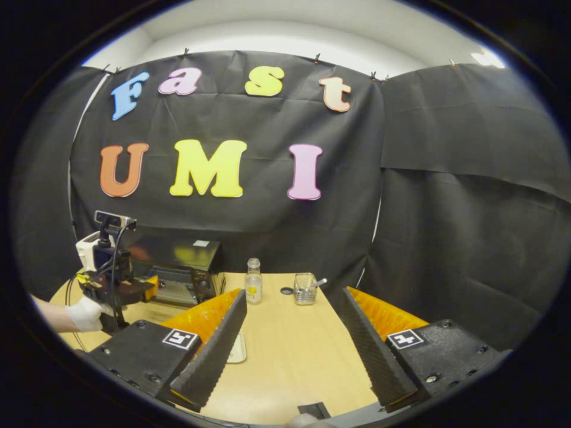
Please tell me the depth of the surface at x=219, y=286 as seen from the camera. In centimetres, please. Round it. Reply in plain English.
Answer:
From the viewpoint of this photo, the surface at x=219, y=286 is 57 cm away.
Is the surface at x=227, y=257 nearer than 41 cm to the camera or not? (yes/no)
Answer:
No
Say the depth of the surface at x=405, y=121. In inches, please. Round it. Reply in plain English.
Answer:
In camera coordinates, the surface at x=405, y=121 has a depth of 29 in.
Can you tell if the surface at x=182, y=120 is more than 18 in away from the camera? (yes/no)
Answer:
Yes
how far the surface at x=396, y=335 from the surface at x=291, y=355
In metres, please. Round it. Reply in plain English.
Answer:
A straight line from the surface at x=396, y=335 to the surface at x=291, y=355 would be 0.46 m long.
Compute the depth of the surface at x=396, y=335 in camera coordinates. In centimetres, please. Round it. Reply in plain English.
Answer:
Looking through the camera, the surface at x=396, y=335 is about 6 cm away.
